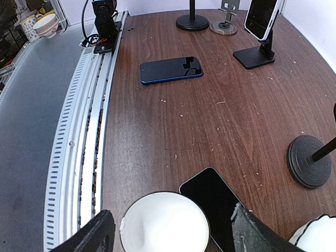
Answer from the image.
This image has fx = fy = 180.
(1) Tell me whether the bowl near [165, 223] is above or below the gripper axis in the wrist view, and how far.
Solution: 0.104m down
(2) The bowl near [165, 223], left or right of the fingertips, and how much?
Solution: 0.009m left
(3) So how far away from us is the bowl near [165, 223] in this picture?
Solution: approximately 0.198m
